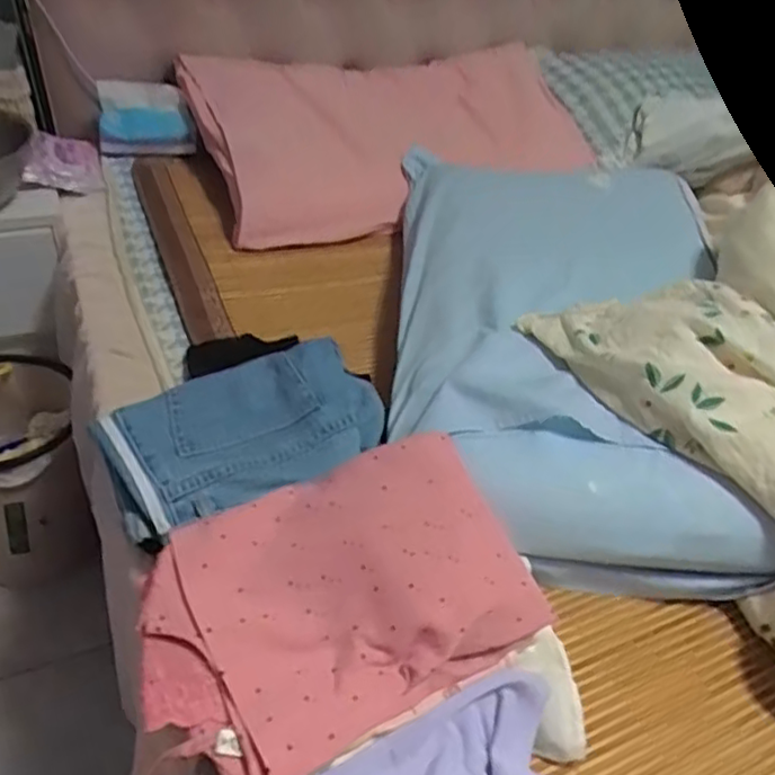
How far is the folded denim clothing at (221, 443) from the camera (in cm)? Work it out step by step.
Edges: (115, 492), (369, 381)
True span ≈ 25.0 cm
Span in pixels = √((369 - 115)² + (492 - 381)²) = 277 px
Focal length ≈ 700 px
Distance = focal length × true span / span in pixels = 700 × 25.0 / 277 = 63.2 cm
